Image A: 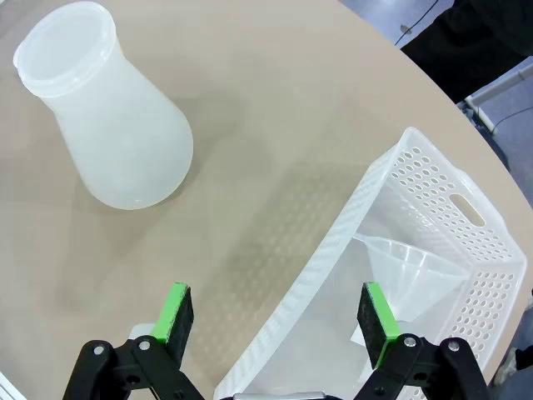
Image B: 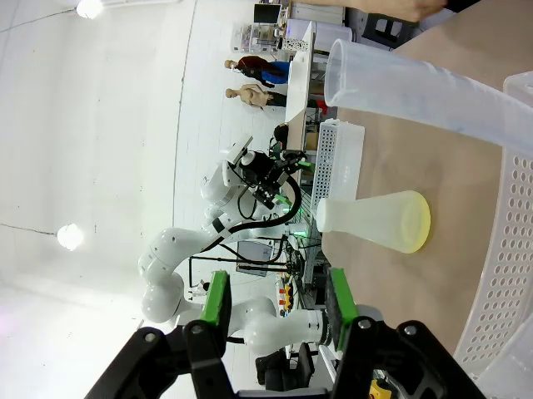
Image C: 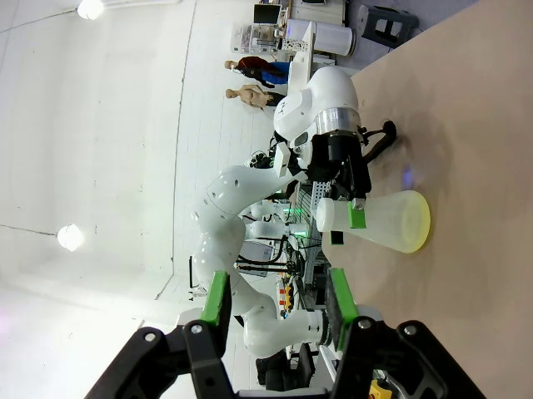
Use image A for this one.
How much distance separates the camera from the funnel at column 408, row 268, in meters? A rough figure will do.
It's 0.29m away.
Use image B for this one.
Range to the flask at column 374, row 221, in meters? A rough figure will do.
About 0.36m.
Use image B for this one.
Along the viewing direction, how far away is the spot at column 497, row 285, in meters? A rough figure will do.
0.21m.
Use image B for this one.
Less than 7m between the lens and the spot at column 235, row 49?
yes
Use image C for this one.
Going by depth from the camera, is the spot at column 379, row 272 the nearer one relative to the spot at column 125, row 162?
yes
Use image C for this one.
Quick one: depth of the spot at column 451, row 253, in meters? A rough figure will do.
It's 0.36m away.
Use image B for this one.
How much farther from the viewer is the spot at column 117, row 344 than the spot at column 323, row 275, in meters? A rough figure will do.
Close to 0.98m.
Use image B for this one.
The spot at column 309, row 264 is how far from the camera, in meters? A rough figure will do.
2.00m.
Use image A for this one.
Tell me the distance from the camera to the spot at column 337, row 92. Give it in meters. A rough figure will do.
Somewhere near 0.30m.
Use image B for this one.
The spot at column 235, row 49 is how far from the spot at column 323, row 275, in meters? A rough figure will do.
roughly 3.52m
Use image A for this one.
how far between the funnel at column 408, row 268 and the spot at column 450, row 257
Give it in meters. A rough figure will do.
About 0.07m apart.
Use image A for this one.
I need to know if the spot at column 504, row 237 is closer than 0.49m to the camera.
yes
